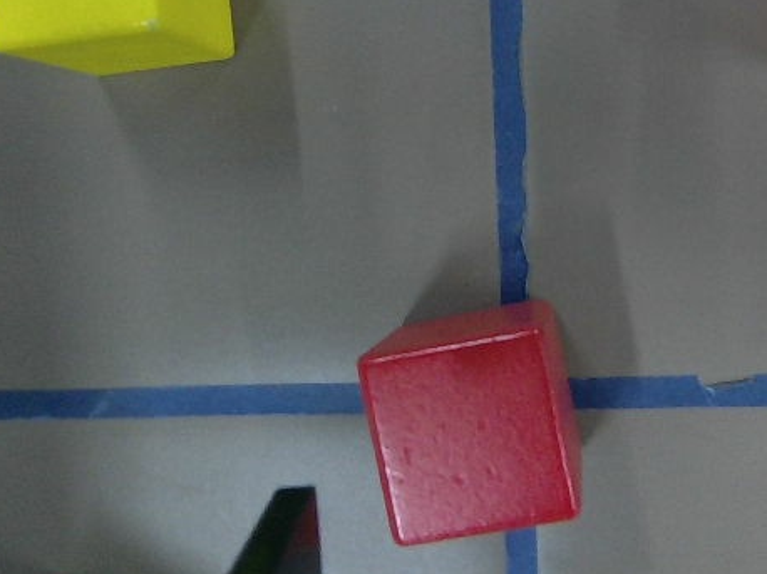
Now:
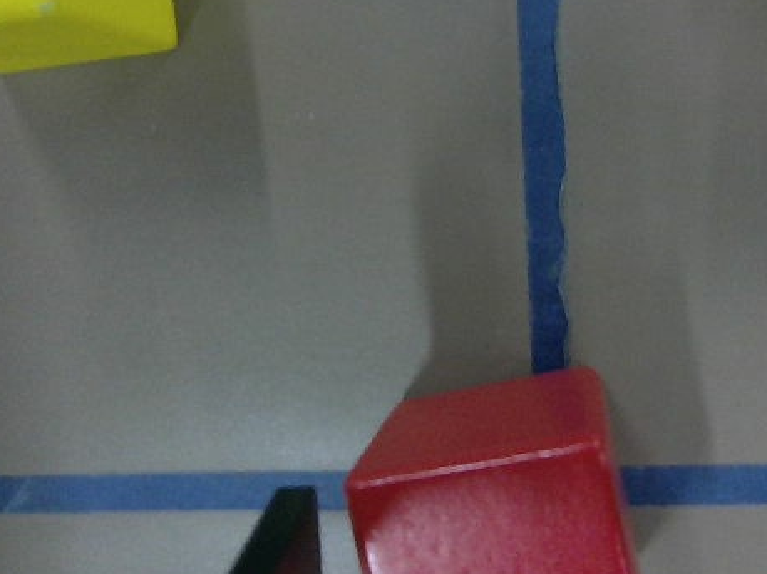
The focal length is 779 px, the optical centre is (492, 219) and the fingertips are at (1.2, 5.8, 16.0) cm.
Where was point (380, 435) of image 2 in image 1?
[384, 341]
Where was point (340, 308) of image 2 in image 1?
[355, 255]
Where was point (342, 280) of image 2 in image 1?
[356, 233]
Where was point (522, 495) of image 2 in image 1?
[483, 367]
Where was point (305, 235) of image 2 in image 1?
[329, 199]
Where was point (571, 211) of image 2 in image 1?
[531, 180]
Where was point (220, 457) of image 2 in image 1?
[260, 373]
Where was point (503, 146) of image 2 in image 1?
[479, 131]
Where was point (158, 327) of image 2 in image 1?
[213, 271]
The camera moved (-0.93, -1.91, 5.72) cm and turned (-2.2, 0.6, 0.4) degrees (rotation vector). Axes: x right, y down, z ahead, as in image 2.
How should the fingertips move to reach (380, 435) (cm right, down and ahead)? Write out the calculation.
In image 1: (384, 341)
Lens distortion: small
With the camera's turn undone = (384, 341) rotated by (2.2, -0.6, -0.4) degrees = (377, 311)
Parallax in y = 311 - 435 = -124 px
Pixels from centre = 311 - 219 = 92 px
Depth = (focal length · move down - pixels from centre · move ahead) / parallax = (779 · (-1.91) - 92 · 5.72) / (-124) = (-1487.89 - 526.24) / (-124) = -2014.13 / (-124) = 16.2 cm
Right of the camera = (x - centre x) · depth / focal length = (380 - 492) · 16.2 / 779 = -2.3 cm
Down from the camera = (y - centre y) · depth / focal length = (435 - 219) · 16.2 / 779 = 4.5 cm
Offset = (right, down, depth) - fingertips = (-2.3, 4.5, 16.2) - (1.2, 5.8, 16.0) = (-3.5, -1.3, 0.2) cm
Between the fingers? maybe
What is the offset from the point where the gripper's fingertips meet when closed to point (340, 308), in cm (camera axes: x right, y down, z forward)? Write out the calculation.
In image 1: (355, 255)
Lens distortion: small
With the camera's turn undone = (355, 255) rotated by (2.2, -0.6, -0.4) degrees = (347, 226)
Parallax in y = 226 - 308 = -82 px
Pixels from centre = 226 - 219 = 7 px
Depth = (focal length · move down - pixels from centre · move ahead) / parallax = (779 · (-1.91) - 7 · 5.72) / (-82) = (-1487.89 - 40.04) / (-82) = -1527.93 / (-82) = 18.6 cm
Right of the camera = (x - centre x) · depth / focal length = (340 - 492) · 18.6 / 779 = -3.6 cm
Down from the camera = (y - centre y) · depth / focal length = (308 - 219) · 18.6 / 779 = 2.1 cm
Offset = (right, down, depth) - fingertips = (-3.6, 2.1, 18.6) - (1.2, 5.8, 16.0) = (-4.8, -3.7, 2.6) cm
Between the fingers? no
